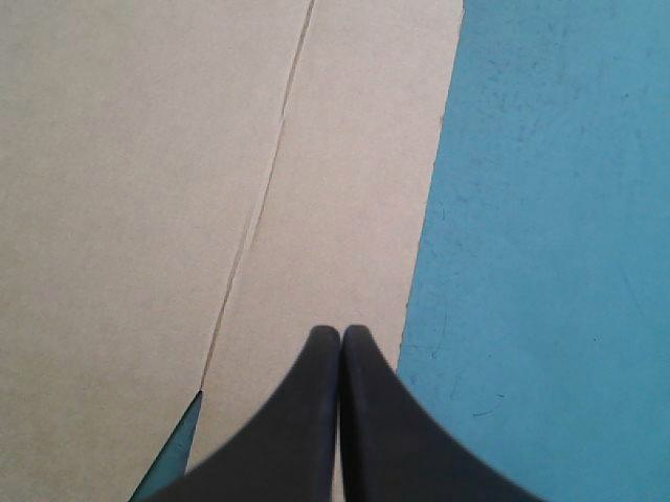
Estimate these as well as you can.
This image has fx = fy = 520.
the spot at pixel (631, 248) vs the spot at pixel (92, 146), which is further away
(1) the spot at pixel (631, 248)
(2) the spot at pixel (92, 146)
(1)
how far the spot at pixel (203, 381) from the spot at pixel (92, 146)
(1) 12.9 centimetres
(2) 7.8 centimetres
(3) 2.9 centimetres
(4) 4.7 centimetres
(1)
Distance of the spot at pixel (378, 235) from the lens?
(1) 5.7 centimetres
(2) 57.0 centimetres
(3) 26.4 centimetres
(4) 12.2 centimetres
(3)
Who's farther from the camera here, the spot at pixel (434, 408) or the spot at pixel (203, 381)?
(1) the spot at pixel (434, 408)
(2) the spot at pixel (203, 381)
(1)
